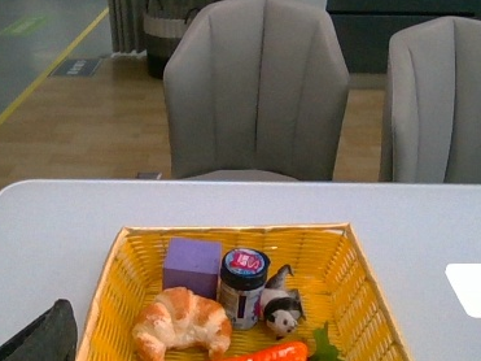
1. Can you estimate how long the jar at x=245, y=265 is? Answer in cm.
8 centimetres
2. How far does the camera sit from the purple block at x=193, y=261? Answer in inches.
21 inches
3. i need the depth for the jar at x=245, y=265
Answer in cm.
51 centimetres
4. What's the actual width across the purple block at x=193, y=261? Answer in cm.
6 centimetres
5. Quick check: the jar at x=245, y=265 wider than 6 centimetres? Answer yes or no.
No
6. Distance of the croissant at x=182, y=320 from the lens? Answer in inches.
20 inches
